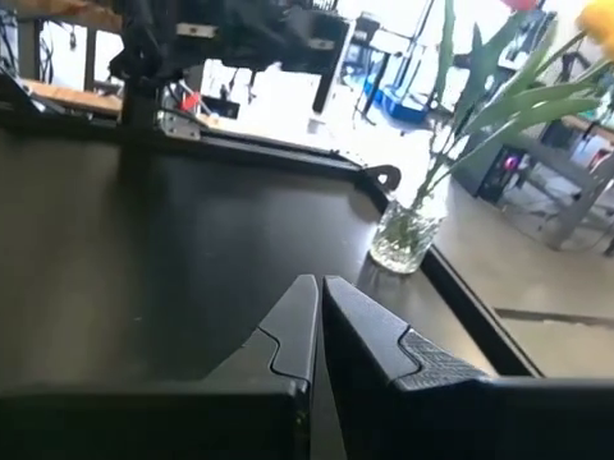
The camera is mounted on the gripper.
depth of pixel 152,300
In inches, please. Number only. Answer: 13.4
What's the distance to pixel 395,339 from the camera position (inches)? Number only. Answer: 2.8
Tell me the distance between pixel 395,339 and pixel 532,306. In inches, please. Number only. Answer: 97.9
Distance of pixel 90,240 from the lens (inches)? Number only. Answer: 14.9
